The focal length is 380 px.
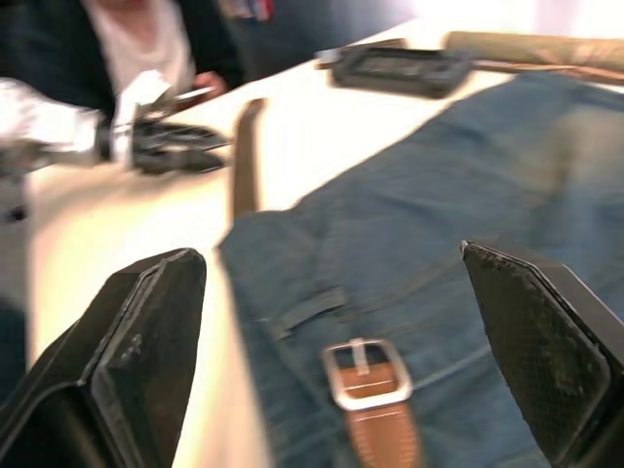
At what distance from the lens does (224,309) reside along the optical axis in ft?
0.987

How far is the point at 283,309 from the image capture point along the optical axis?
10.19 inches

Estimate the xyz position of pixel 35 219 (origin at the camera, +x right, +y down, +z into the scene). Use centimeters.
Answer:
(-32.8, -1.2, 45.2)

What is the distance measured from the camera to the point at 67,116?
406 mm

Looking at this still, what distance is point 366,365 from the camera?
0.714 feet

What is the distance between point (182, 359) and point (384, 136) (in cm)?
41.2

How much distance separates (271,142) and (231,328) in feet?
0.894

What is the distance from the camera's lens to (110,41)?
801 mm

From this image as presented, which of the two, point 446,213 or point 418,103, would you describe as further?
point 418,103

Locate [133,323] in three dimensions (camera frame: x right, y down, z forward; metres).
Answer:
(-0.028, 0.015, 0.061)

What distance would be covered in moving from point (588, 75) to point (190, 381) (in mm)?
558

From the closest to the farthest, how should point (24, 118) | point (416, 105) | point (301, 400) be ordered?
point (301, 400), point (24, 118), point (416, 105)

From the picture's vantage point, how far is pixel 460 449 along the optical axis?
190 millimetres

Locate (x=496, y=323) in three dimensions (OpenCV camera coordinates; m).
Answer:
(0.042, 0.021, 0.085)

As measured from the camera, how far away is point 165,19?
0.842 meters

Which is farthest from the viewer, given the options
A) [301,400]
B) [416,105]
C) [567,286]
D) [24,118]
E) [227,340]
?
[416,105]

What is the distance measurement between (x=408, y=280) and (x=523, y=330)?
210mm

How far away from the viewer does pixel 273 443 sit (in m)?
0.209

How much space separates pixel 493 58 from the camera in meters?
0.529

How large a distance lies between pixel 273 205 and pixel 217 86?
0.496 metres

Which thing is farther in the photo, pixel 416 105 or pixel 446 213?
pixel 416 105

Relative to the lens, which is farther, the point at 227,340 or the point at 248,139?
the point at 248,139

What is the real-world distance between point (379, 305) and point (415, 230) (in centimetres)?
8.3
